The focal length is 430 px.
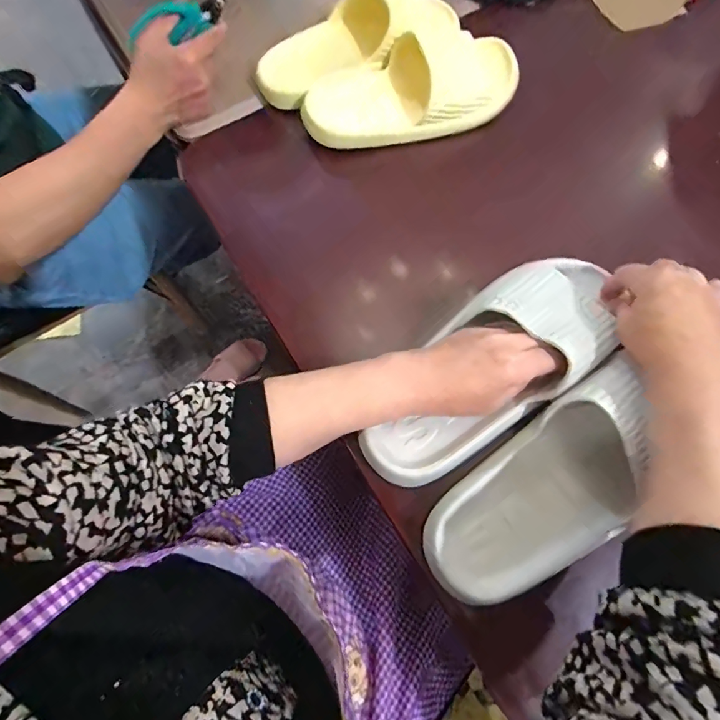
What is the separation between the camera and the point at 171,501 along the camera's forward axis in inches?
12.27

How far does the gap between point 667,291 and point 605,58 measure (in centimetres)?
41.6

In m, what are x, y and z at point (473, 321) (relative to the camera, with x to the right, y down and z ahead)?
(0.099, -0.034, 0.379)

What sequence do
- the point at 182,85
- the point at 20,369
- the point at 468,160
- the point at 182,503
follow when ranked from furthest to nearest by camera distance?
the point at 20,369 → the point at 468,160 → the point at 182,85 → the point at 182,503

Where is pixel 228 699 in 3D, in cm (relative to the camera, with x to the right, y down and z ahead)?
(-7.2, 18.4, 23.5)

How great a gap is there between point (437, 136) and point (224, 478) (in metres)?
0.432

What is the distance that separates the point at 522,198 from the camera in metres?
0.561

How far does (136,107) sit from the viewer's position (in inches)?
17.89

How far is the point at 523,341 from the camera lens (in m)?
0.346

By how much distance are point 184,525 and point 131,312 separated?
3.682ft

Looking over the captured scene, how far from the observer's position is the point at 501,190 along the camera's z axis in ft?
1.818

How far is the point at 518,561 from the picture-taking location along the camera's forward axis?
0.342m

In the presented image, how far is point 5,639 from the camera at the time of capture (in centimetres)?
17.4

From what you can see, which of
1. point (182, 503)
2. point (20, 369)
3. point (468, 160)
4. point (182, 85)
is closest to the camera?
point (182, 503)

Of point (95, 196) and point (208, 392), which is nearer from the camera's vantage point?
point (208, 392)

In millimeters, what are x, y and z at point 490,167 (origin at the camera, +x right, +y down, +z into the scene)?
(163, -240, 539)

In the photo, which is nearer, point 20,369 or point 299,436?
point 299,436

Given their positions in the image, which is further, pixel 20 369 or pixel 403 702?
pixel 20 369

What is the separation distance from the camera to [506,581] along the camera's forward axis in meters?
0.334

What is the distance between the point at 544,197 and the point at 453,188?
12.3 cm

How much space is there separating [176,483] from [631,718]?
0.982 feet

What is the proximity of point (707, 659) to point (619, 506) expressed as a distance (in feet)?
0.476

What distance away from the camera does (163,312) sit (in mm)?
1298
